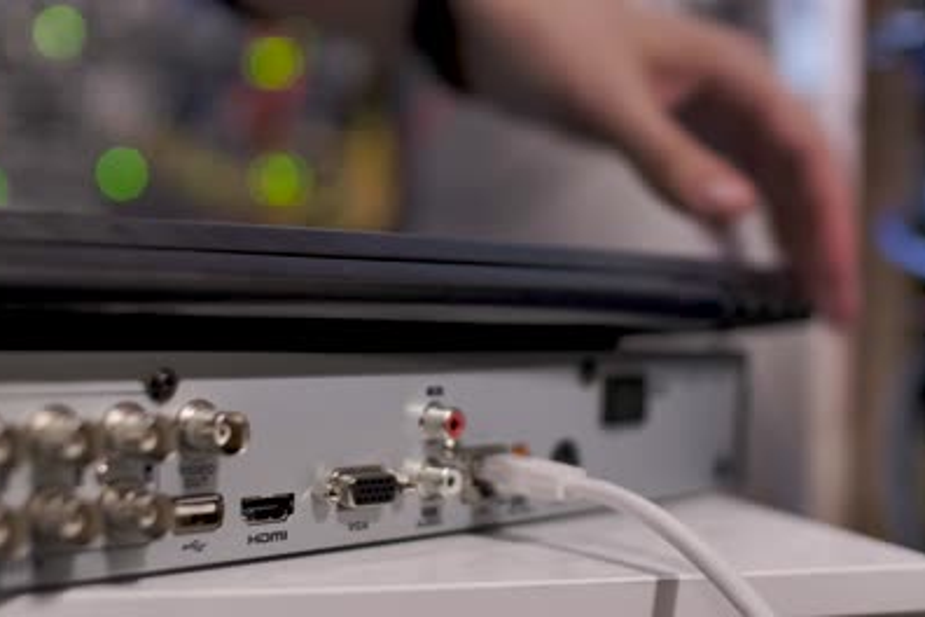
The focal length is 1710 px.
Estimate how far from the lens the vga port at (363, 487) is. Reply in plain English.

The vga port at (363, 487) has a depth from the camera of 58.8 centimetres.

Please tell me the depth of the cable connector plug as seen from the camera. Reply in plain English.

Along the camera's viewing axis, the cable connector plug is 60.7 centimetres out.

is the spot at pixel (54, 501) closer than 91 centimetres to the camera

Yes.

